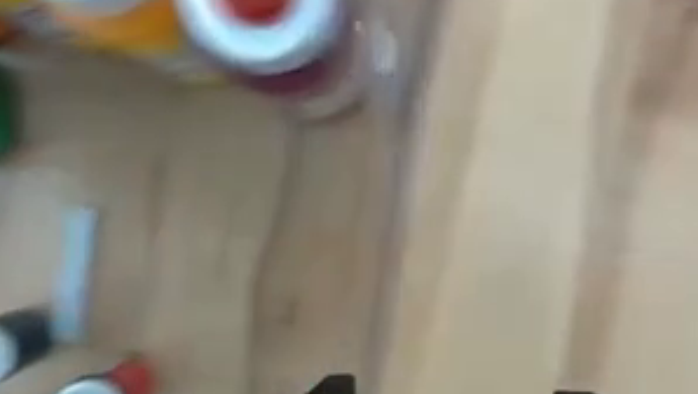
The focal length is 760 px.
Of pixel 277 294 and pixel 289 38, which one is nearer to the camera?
pixel 289 38

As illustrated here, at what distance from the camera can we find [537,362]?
237mm

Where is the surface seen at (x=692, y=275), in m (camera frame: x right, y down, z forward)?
(0.109, 0.025, 0.233)

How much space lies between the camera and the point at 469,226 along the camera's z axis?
0.238 metres

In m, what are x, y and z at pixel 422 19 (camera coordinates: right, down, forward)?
(0.023, -0.053, 0.238)

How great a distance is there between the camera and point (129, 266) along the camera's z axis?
0.245 meters

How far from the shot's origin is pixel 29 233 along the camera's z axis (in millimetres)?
247

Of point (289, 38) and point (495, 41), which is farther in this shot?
point (495, 41)

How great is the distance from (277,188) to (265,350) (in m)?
0.052

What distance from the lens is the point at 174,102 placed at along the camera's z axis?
0.243 meters

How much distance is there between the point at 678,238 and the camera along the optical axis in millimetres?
233

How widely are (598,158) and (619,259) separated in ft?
0.106

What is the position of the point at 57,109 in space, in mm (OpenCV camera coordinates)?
(-91, -27, 246)

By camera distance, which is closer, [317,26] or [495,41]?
[317,26]

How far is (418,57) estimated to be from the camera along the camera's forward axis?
23.8 centimetres

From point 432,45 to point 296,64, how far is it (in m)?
0.096

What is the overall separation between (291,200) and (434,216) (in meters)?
0.045

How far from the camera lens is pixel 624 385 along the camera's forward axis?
0.770 feet

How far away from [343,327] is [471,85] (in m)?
0.086

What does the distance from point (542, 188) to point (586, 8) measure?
56 millimetres

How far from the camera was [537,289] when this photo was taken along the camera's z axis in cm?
23.6
